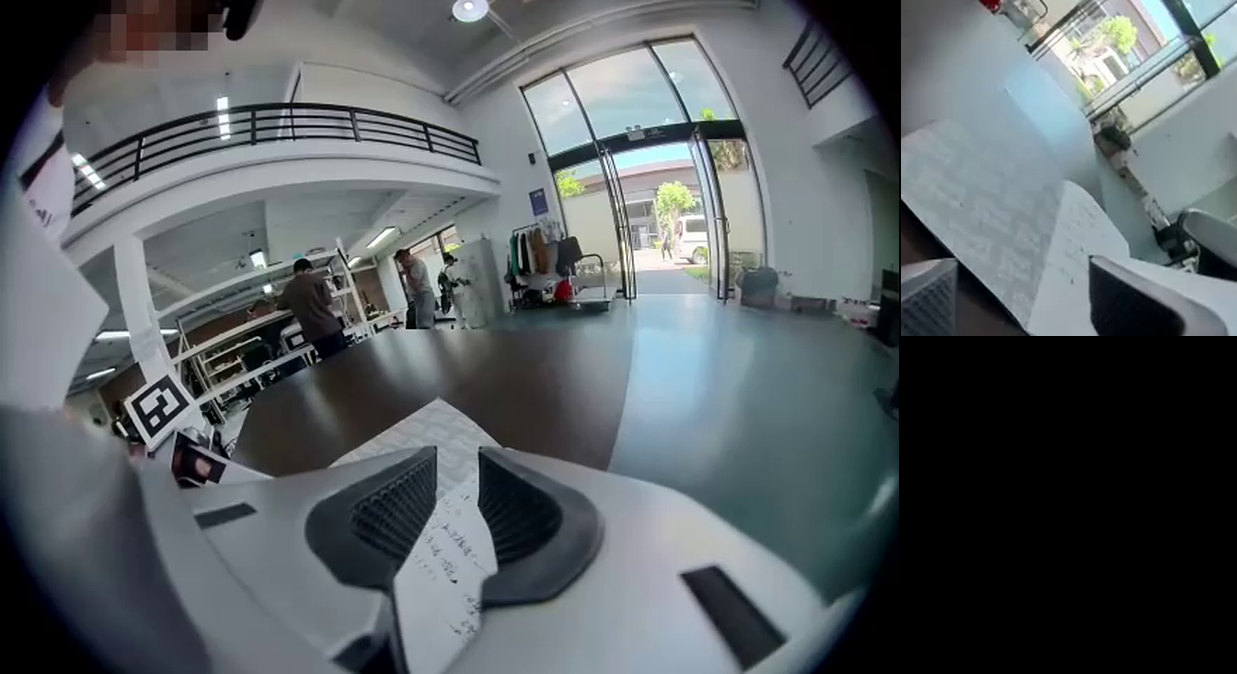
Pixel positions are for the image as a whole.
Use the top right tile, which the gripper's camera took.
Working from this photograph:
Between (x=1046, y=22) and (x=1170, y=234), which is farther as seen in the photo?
(x=1170, y=234)

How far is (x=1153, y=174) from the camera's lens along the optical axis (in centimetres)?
515.7

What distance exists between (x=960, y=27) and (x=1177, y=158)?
17.263ft

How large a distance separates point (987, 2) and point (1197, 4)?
371.4 cm

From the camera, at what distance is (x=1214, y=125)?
461.8cm

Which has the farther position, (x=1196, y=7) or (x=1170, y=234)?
(x=1170, y=234)

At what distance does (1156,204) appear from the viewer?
5.513 meters

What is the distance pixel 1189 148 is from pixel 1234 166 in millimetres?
1351

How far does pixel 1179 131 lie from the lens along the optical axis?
4675 mm

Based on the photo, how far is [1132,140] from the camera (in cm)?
474.7

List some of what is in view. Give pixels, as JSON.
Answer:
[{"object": "notebook", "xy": [984, 199]}]

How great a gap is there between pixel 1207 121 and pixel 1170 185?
5.181ft

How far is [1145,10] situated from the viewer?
3788 mm

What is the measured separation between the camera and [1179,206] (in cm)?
572.4

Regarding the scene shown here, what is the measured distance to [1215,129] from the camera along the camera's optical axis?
4.670 metres

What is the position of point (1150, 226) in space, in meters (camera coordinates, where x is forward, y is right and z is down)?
(5.114, 1.736, 1.258)

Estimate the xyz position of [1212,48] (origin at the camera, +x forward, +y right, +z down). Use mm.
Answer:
(4098, 2839, -2207)
